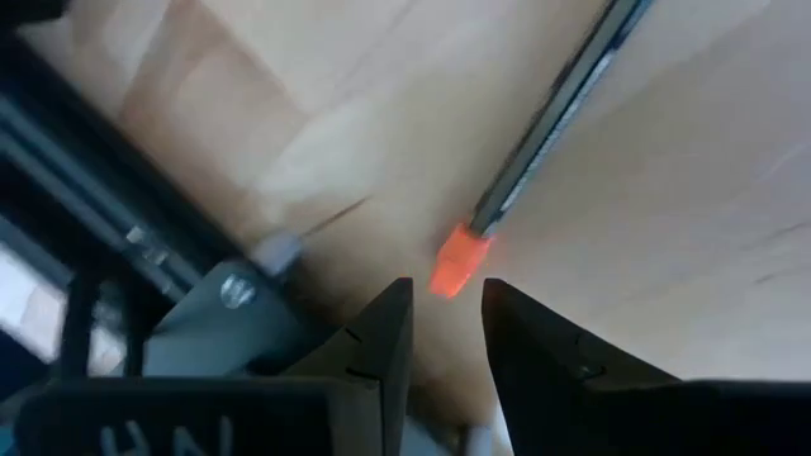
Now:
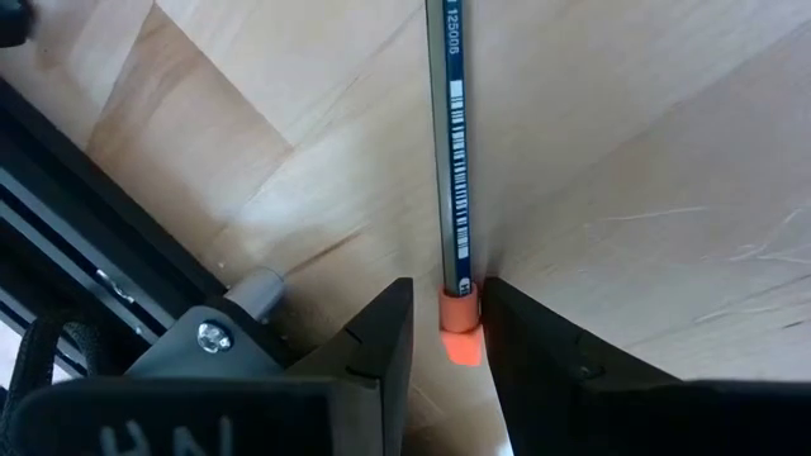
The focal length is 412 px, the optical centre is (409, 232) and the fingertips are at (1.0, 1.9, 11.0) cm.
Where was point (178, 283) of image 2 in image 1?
[204, 243]
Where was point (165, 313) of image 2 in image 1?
[192, 271]
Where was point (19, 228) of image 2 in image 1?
[62, 194]
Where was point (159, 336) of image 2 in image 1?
[184, 293]
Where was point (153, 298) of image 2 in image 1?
[182, 257]
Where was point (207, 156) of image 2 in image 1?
[229, 125]
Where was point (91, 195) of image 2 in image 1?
[124, 161]
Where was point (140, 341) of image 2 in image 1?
[166, 298]
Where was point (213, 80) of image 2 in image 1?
[238, 53]
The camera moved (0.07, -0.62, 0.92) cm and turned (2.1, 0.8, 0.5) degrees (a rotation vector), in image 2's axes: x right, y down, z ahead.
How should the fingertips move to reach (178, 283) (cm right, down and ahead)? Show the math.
In image 1: (204, 243)
Lens distortion: small
With the camera's turn undone = (204, 243) rotated by (-2.1, -0.8, -0.5) degrees = (197, 260)
Parallax in y = 260 - 283 = -23 px
Pixels from centre = 260 - 232 = 28 px
Depth = (focal length * move down - pixels from centre * move ahead) / parallax = (412 * (-0.62) - 28 * 0.92) / (-23) = (-255.44 - 25.76) / (-23) = -281.2 / (-23) = 12.2 cm
Right of the camera = (x - centre x) * depth / focal length = (178 - 409) * 12.2 / 412 = -6.8 cm
Down from the camera = (y - centre y) * depth / focal length = (283 - 232) * 12.2 / 412 = 1.5 cm
From the fingertips = (right, down, depth) - fingertips = (-6.8, 1.5, 12.2) - (1.0, 1.9, 11.0) = (-7.8, -0.4, 1.2) cm
Between the fingers? no
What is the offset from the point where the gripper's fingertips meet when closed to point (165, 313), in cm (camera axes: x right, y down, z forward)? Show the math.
In image 1: (192, 271)
Lens distortion: small
With the camera's turn undone = (192, 271) rotated by (-2.1, -0.8, -0.5) degrees = (184, 289)
Parallax in y = 289 - 313 = -24 px
Pixels from centre = 289 - 232 = 57 px
Depth = (focal length * move down - pixels from centre * move ahead) / parallax = (412 * (-0.62) - 57 * 0.92) / (-24) = (-255.44 - 52.44) / (-24) = -307.88 / (-24) = 12.8 cm
Right of the camera = (x - centre x) * depth / focal length = (165 - 409) * 12.8 / 412 = -7.6 cm
Down from the camera = (y - centre y) * depth / focal length = (313 - 232) * 12.8 / 412 = 2.5 cm
From the fingertips = (right, down, depth) - fingertips = (-7.6, 2.5, 12.8) - (1.0, 1.9, 11.0) = (-8.6, 0.6, 1.8) cm
Between the fingers? no
